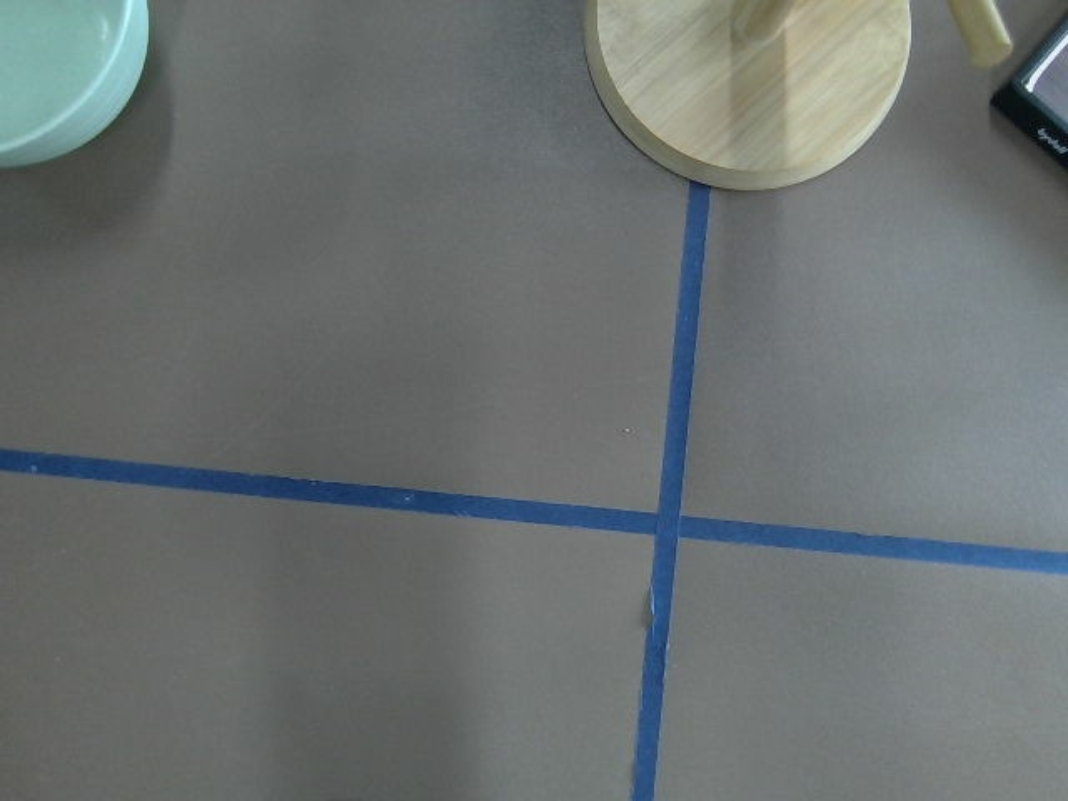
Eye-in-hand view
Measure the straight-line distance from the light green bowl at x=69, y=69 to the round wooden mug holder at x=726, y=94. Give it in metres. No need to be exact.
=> 0.30 meters
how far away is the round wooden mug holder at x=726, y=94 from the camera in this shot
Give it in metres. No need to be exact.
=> 0.35 meters
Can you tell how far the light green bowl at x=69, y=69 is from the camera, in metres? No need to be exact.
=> 0.35 meters
